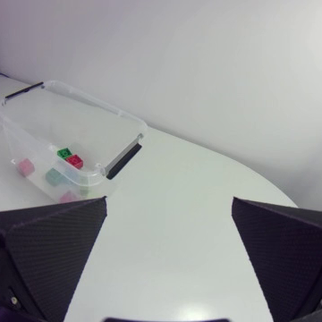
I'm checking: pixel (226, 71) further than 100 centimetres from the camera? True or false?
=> false
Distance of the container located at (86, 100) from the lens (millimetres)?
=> 413 millimetres
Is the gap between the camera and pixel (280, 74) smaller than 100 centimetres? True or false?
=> true
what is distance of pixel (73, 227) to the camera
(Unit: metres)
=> 0.071 metres
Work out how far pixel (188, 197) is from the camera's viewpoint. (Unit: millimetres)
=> 524 millimetres
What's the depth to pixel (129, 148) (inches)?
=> 13.2 inches
